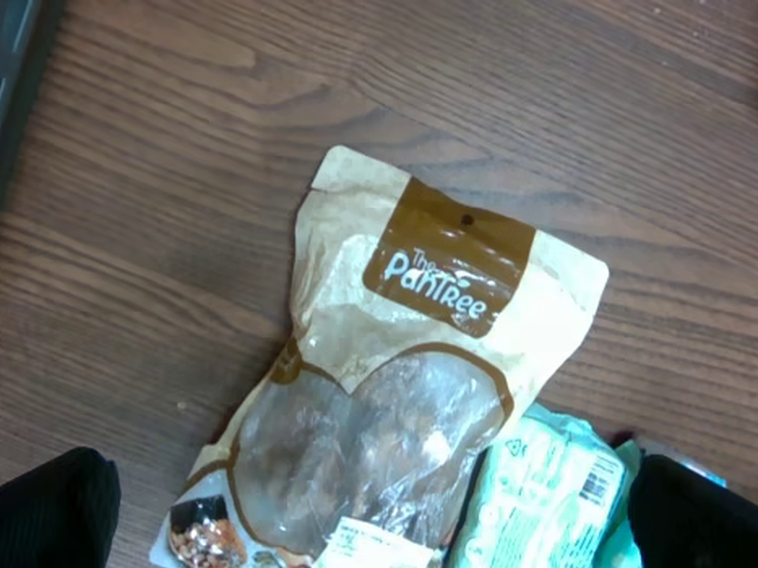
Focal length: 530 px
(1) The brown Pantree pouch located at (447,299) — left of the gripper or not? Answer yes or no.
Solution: no
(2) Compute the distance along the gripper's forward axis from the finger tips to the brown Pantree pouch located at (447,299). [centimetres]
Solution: approx. 15.4 centimetres
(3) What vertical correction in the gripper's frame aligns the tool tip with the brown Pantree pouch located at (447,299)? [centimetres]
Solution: 4.1 centimetres down
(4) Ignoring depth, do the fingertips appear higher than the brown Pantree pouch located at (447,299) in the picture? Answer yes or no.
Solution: no
